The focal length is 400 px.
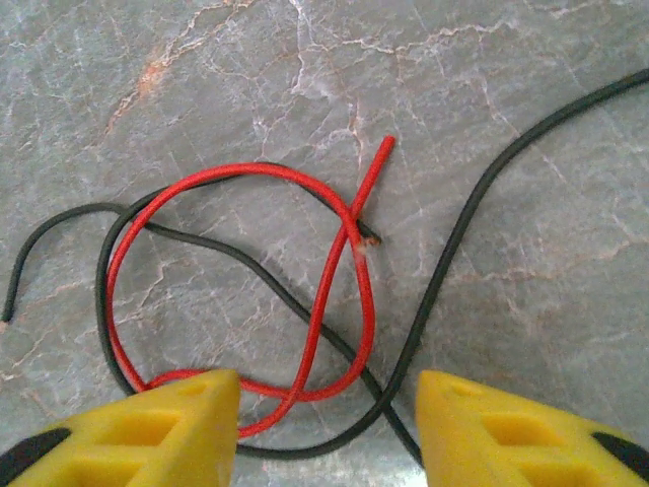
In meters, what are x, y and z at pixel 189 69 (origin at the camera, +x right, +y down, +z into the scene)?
(-0.051, -0.062, 0.143)

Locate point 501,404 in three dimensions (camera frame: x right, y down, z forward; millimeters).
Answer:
(32, 31, 73)

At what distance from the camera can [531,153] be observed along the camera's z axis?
105mm

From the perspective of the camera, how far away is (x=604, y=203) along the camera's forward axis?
0.100 meters

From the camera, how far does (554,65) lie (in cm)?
10.4

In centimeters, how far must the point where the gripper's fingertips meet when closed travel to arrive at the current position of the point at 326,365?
3.2

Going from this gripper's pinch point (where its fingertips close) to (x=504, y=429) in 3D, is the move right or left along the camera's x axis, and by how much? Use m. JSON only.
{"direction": "right", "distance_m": 0.032}

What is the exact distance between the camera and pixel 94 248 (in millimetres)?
159

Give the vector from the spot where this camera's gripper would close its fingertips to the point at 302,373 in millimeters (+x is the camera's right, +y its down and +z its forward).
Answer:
(-8, 6, 29)

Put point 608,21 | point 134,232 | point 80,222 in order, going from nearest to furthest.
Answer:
point 608,21, point 134,232, point 80,222

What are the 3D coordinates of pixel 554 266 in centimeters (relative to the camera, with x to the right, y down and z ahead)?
(5.9, 0.7, 10.3)

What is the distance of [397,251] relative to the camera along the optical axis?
117mm

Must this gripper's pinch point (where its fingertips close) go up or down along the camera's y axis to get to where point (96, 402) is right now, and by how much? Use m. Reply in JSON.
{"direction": "down", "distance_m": 0.030}

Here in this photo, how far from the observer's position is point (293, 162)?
0.423 ft

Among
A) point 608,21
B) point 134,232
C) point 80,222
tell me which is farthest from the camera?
point 80,222

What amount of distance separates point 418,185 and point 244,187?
0.058m

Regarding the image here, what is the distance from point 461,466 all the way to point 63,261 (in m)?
0.169

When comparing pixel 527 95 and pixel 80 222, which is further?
pixel 80 222

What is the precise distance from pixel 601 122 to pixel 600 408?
2.86 inches

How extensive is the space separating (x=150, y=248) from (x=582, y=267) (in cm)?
14.1

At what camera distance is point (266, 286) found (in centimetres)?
13.2

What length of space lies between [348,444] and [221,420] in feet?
0.185

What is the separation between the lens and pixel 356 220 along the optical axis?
11.8 cm

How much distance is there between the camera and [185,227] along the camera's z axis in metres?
0.144

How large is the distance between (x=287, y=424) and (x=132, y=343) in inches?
2.73

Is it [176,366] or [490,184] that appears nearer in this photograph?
[490,184]

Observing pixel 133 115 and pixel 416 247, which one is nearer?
pixel 416 247
